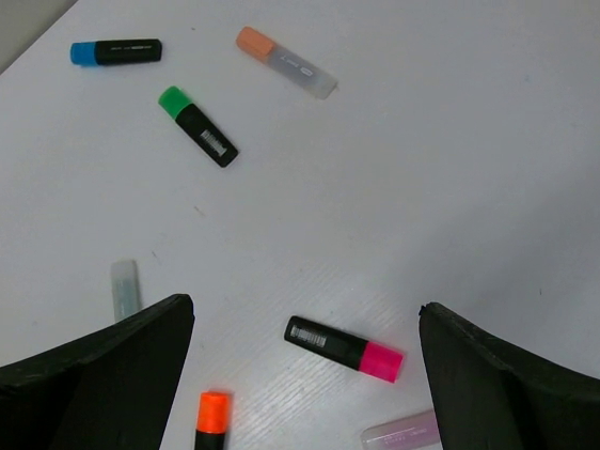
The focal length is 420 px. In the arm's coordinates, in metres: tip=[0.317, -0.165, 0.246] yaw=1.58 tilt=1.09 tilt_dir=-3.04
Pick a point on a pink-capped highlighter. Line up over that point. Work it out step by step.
Pink-capped highlighter: pixel (366, 357)
Going straight down, the gripper lands at: (363, 329)
Offset right in the image ≈ 0.004 m
Offset up in the image ≈ -0.024 m
Image right, in the arm's axes = (cos(yaw), sin(yaw)) = (cos(1.58), sin(1.58)) = (-0.009, 1.000)
Image up, in the arm's axes = (-sin(yaw), cos(yaw)) = (-1.000, -0.009)
Move = offset right × image right + offset up × image up = 0.004 × (-0.009, 1.000) + (-0.024) × (-1.000, -0.009) = (0.024, 0.004) m
Goal = tip + move = (0.317, -0.165) + (0.024, 0.004) = (0.341, -0.161) m
Length of the move = √(0.024² + 0.004²) = 0.024 m
Lined up before the move (within 0.02 m)? 0.024 ≥ 0.02, so no
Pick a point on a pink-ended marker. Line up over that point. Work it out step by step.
Pink-ended marker: pixel (416, 432)
Going straight down, the gripper lands at: (363, 329)
Offset right in the image ≈ 0.043 m
Offset up in the image ≈ -0.085 m
Image right, in the arm's axes = (cos(yaw), sin(yaw)) = (cos(1.58), sin(1.58)) = (-0.009, 1.000)
Image up, in the arm's axes = (-sin(yaw), cos(yaw)) = (-1.000, -0.009)
Move = offset right × image right + offset up × image up = 0.043 × (-0.009, 1.000) + (-0.085) × (-1.000, -0.009) = (0.085, 0.044) m
Goal = tip + move = (0.317, -0.165) + (0.085, 0.044) = (0.402, -0.121) m
Length of the move = √(0.085² + 0.044²) = 0.096 m
Lined up before the move (within 0.02 m)? 0.096 ≥ 0.02, so no
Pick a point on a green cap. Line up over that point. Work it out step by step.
Green cap: pixel (174, 101)
Going straight down, the gripper lands at: (363, 329)
Offset right in the image ≈ -0.189 m
Offset up in the image ≈ 0.233 m
Image right, in the arm's axes = (cos(yaw), sin(yaw)) = (cos(1.58), sin(1.58)) = (-0.009, 1.000)
Image up, in the arm's axes = (-sin(yaw), cos(yaw)) = (-1.000, -0.009)
Move = offset right × image right + offset up × image up = -0.189 × (-0.009, 1.000) + 0.233 × (-1.000, -0.009) = (-0.231, -0.191) m
Goal = tip + move = (0.317, -0.165) + (-0.231, -0.191) = (0.086, -0.356) m
Length of the move = √((-0.231)² + (-0.191)²) = 0.300 m
Lined up before the move (within 0.02 m)? 0.300 ≥ 0.02, so no
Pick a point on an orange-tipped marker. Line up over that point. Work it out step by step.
Orange-tipped marker: pixel (215, 403)
Going straight down, the gripper lands at: (363, 329)
Offset right in the image ≈ -0.133 m
Offset up in the image ≈ -0.066 m
Image right, in the arm's axes = (cos(yaw), sin(yaw)) = (cos(1.58), sin(1.58)) = (-0.009, 1.000)
Image up, in the arm's axes = (-sin(yaw), cos(yaw)) = (-1.000, -0.009)
Move = offset right × image right + offset up × image up = -0.133 × (-0.009, 1.000) + (-0.066) × (-1.000, -0.009) = (0.067, -0.132) m
Goal = tip + move = (0.317, -0.165) + (0.067, -0.132) = (0.384, -0.297) m
Length of the move = √(0.067² + (-0.132)²) = 0.148 m
Lined up before the move (within 0.02 m)? 0.148 ≥ 0.02, so no
